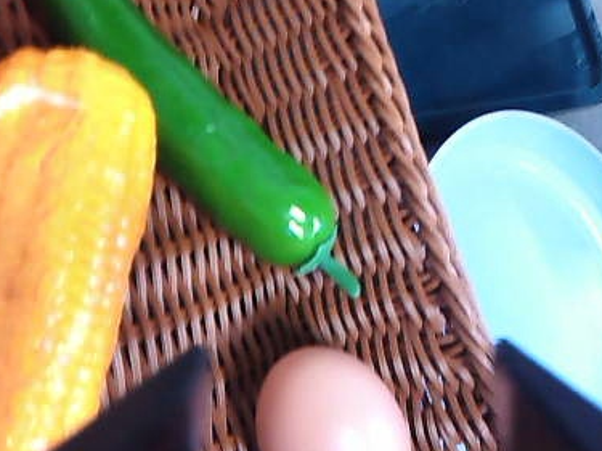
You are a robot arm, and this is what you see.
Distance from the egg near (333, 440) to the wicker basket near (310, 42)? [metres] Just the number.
0.130

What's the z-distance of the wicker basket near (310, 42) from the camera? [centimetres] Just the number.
25.0

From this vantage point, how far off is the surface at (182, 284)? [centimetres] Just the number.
24.2

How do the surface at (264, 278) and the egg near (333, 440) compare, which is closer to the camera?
egg near (333, 440)

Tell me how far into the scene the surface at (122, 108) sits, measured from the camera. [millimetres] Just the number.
191

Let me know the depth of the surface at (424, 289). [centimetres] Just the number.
24.2

